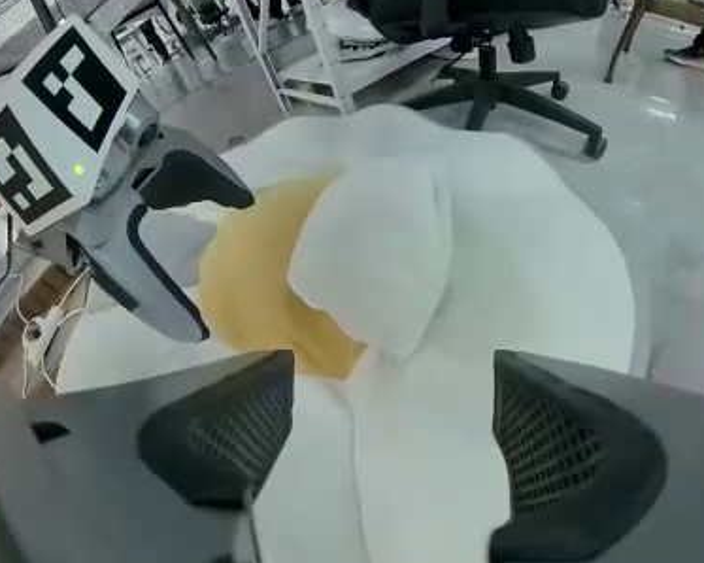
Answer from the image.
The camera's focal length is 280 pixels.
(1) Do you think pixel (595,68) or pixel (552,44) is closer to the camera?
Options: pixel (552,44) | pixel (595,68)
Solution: pixel (595,68)
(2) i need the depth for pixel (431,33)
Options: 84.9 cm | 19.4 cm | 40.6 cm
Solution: 40.6 cm
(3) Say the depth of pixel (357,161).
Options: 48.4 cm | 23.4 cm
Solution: 48.4 cm
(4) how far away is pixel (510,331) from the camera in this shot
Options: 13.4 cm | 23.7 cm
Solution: 23.7 cm
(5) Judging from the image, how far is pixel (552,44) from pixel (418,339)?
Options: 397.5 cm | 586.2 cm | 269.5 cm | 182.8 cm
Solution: 182.8 cm
